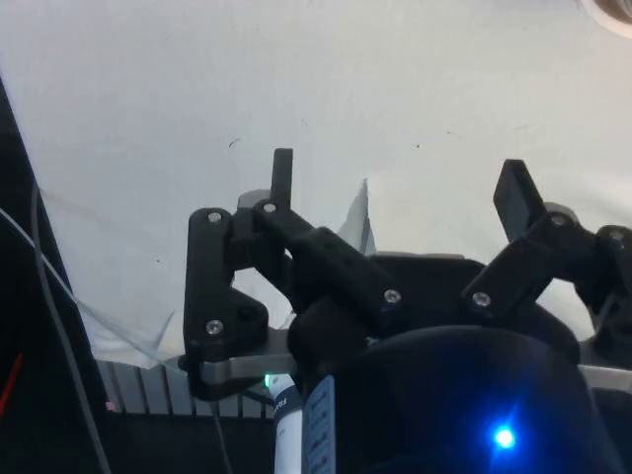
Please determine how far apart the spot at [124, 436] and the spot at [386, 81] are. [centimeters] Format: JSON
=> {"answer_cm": 82.4}
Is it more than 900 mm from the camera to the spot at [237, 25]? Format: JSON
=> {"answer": false}
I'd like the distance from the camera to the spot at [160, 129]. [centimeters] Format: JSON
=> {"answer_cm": 64.0}
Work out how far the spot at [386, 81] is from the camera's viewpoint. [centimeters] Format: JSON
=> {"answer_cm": 59.3}
